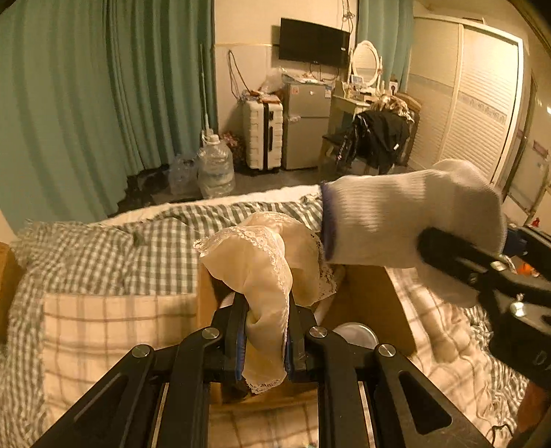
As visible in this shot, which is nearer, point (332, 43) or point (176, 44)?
point (176, 44)

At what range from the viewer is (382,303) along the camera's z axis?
0.798ft

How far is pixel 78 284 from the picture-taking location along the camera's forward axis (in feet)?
0.860

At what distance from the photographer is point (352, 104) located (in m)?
1.733

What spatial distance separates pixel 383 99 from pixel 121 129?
209.4 centimetres

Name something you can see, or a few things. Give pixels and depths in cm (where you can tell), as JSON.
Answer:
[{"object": "cream lace cloth", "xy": [259, 260]}, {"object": "open cardboard box", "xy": [381, 304], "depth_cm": 24.5}, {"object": "white sock", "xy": [399, 219]}, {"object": "checked bedding", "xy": [122, 245], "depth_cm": 36.9}]

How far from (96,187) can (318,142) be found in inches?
70.88

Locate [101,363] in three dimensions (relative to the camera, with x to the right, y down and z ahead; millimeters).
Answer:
(-246, 200, 207)

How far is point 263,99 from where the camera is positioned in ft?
5.128

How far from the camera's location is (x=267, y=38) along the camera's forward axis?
4.986 feet

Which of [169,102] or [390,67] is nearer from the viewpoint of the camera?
[169,102]

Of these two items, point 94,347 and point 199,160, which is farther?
point 199,160

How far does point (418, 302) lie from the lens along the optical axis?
1.007 feet

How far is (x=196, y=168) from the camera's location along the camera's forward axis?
162.5 cm

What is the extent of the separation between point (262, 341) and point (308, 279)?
0.120ft

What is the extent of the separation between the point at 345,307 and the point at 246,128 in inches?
69.26

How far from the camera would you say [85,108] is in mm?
896

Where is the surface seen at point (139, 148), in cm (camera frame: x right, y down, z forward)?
(-126.2, -72.3, 178.1)
